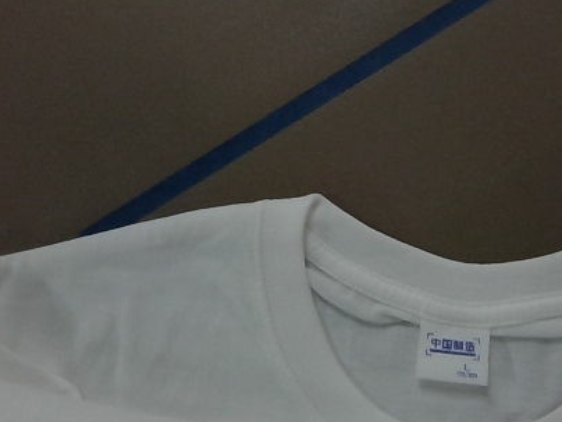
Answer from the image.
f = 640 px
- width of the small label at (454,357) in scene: 30 mm
